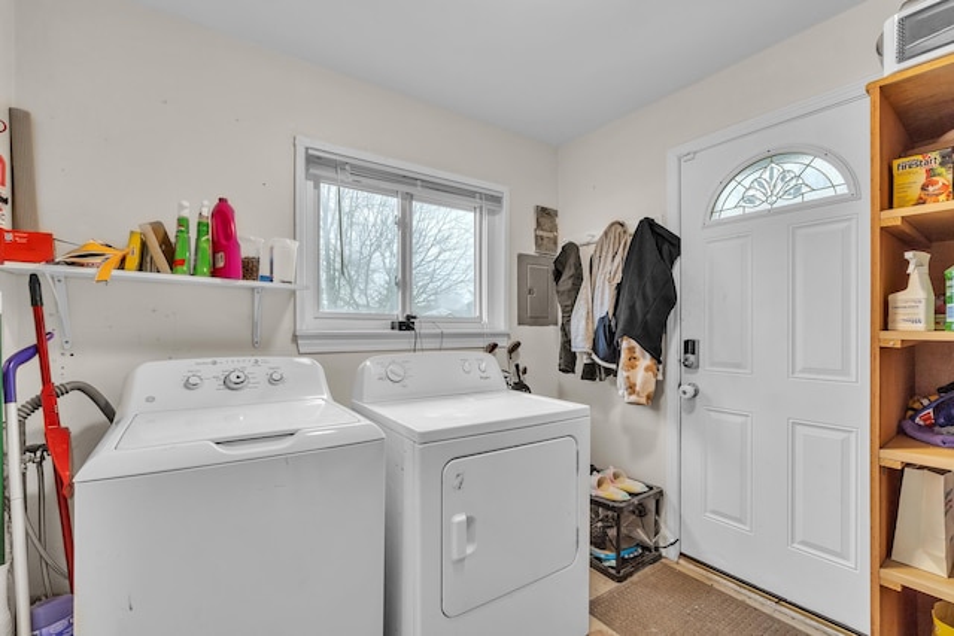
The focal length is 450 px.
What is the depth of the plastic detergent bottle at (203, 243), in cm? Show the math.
Edges: (206, 201), (202, 276)
Physical span ~ 27.2 cm
Apparent span = sqrt((206 - 202)**2 + (276 - 201)**2) = 75 px
Depth = focal length * physical span / apparent span = 450 * 27.2 / 75 = 163.2 cm
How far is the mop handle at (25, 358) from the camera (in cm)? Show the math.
Edges: (46, 332), (6, 404)
Physical span ~ 21.9 cm
Apparent span = sqrt((46 - 6)**2 + (404 - 332)**2) = 82 px
Depth = focal length * physical span / apparent span = 450 * 21.9 / 82 = 120.2 cm
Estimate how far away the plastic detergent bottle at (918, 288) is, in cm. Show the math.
Edges: (911, 250), (911, 331)
Physical span ~ 21.2 cm
Apparent span = 331 - 250 = 81 px
Depth = focal length * physical span / apparent span = 450 * 21.2 / 81 = 117.8 cm
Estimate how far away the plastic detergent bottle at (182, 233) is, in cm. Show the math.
Edges: (181, 201), (181, 274)
Physical span ~ 25.8 cm
Apparent span = 274 - 201 = 73 px
Depth = focal length * physical span / apparent span = 450 * 25.8 / 73 = 159.0 cm
